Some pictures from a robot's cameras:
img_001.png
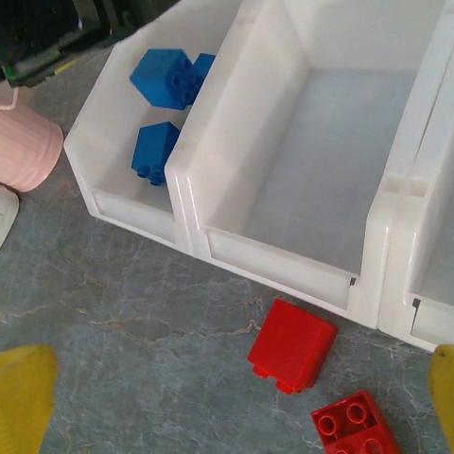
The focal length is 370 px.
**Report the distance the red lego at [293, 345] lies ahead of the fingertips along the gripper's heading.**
7.9 centimetres.

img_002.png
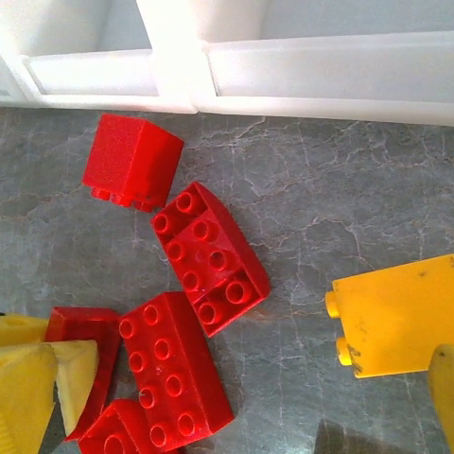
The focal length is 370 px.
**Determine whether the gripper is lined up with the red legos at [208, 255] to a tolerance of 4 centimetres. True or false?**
True.

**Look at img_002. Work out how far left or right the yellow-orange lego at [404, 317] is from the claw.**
Approximately 4.9 centimetres to the right.

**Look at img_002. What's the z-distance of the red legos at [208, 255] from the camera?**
Looks like 16.2 centimetres.

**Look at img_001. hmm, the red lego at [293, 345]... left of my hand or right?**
right

